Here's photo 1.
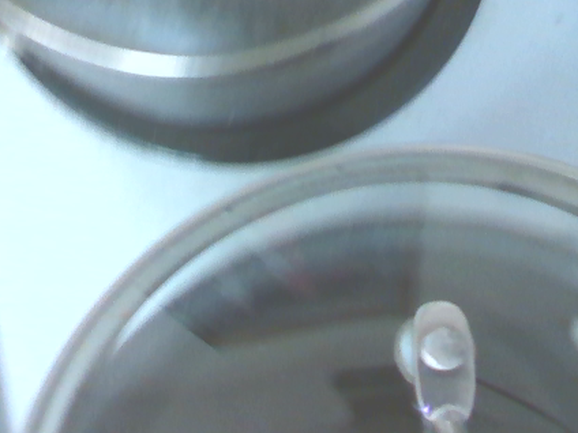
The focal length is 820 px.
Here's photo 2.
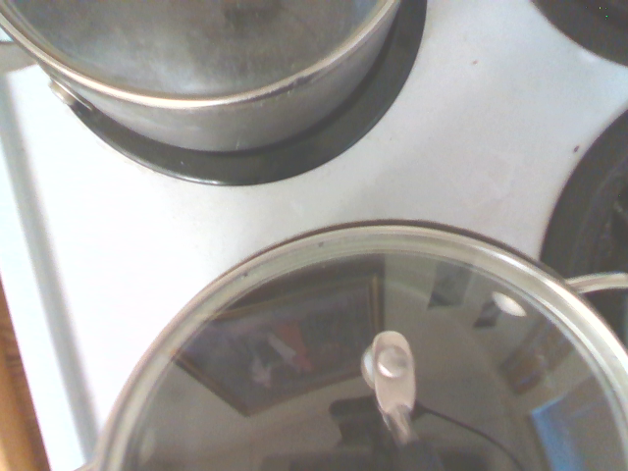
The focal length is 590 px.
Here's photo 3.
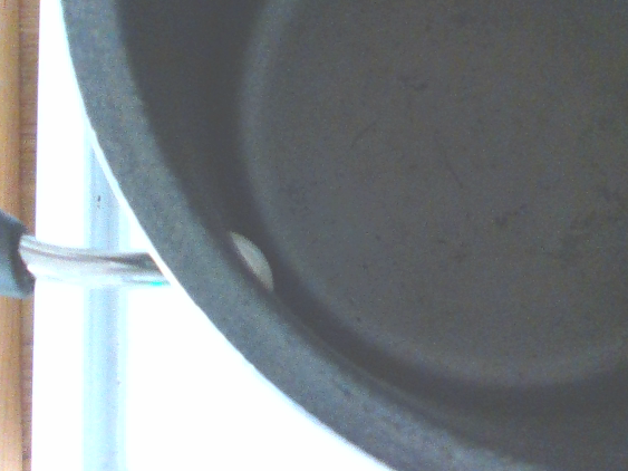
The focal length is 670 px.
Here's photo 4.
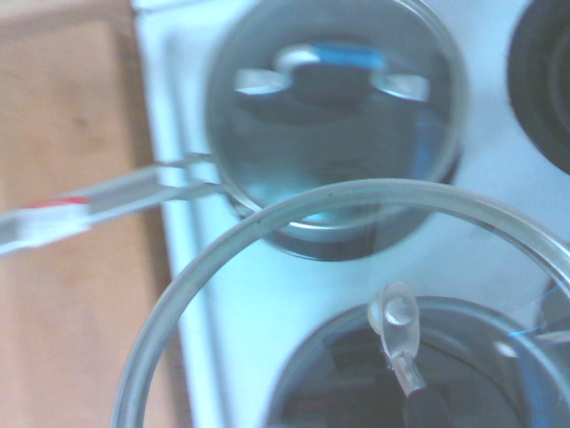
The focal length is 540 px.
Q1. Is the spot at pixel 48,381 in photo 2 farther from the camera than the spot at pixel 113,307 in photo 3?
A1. yes

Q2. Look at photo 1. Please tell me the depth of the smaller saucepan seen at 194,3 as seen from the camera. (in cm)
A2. roughly 21.8 cm

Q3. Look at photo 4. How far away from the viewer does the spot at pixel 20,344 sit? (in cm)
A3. roughly 41.3 cm

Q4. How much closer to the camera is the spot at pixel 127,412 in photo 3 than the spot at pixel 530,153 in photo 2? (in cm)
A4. 9.6 cm

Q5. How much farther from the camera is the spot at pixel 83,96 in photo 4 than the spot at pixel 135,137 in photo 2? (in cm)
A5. 13.5 cm

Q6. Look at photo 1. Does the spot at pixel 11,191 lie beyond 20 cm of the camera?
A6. yes

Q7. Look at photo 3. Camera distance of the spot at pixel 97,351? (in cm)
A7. roughly 21.6 cm

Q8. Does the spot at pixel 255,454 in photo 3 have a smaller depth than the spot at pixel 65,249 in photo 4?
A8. yes

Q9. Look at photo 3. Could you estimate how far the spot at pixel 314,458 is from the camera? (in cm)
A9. roughly 21.8 cm

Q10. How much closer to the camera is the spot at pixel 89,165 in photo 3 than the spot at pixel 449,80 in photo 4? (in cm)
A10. 13.7 cm

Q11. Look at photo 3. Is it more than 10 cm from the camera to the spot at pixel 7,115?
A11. yes

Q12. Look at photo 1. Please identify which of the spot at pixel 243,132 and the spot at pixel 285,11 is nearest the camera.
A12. the spot at pixel 285,11

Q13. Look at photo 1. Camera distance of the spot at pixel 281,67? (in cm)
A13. roughly 22.5 cm

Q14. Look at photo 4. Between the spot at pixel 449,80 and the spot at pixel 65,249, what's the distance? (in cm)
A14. roughly 30.7 cm

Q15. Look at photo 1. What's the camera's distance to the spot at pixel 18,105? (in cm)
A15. roughly 30.7 cm

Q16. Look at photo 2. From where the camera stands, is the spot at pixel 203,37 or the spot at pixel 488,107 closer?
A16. the spot at pixel 203,37

